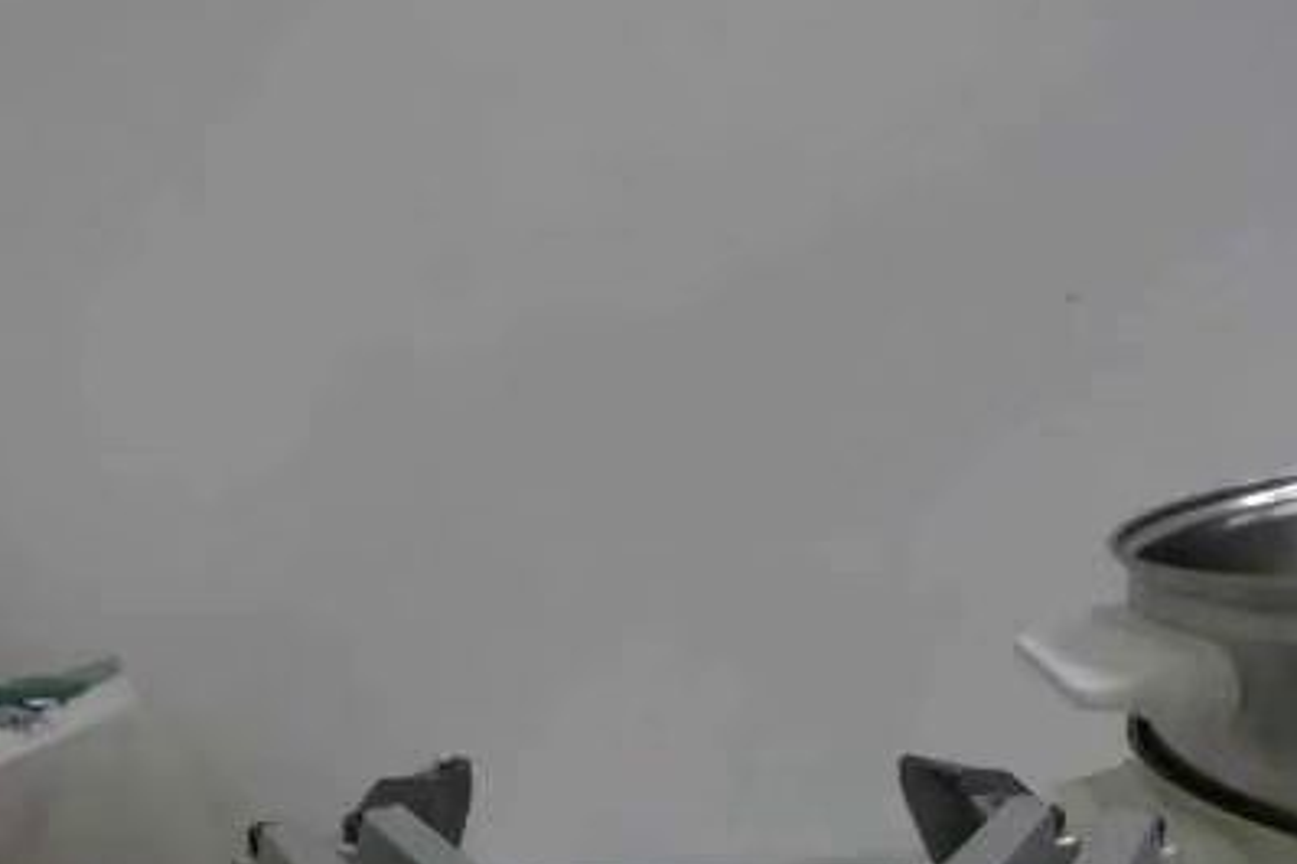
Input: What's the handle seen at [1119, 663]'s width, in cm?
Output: 6.3 cm
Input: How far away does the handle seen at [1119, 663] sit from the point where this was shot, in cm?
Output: 33.3 cm
